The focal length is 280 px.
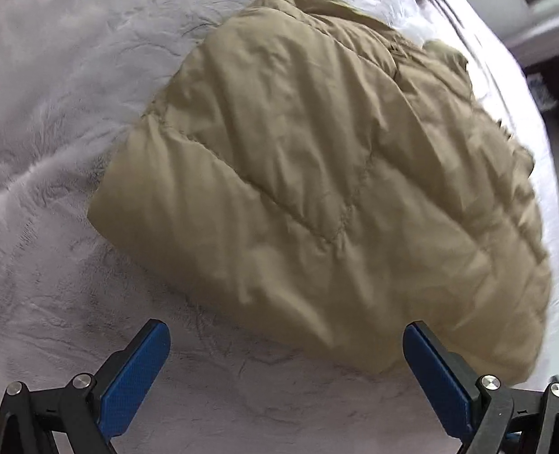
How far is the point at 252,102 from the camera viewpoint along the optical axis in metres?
0.13

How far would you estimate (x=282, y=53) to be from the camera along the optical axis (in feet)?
0.44

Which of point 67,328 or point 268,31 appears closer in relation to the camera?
point 67,328

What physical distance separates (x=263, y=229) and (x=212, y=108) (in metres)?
0.06

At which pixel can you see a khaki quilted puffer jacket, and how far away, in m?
(304,167), 0.136 m

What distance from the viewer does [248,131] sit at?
12.4 cm

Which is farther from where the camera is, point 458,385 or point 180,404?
point 180,404

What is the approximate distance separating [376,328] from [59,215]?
188 millimetres

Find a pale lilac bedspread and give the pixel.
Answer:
(10,159)

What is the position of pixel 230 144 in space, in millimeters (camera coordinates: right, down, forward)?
(-22, -37, 121)

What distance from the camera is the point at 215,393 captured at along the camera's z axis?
14.1 cm

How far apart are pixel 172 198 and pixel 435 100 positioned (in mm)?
182

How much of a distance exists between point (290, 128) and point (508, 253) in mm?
204

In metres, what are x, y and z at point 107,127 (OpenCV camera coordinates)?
(-0.103, -0.061, 0.138)

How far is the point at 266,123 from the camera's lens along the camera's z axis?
0.13 m

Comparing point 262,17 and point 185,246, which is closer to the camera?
point 185,246

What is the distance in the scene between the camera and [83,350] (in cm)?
11.3

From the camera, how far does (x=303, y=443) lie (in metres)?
0.15

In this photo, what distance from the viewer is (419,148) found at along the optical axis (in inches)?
5.79
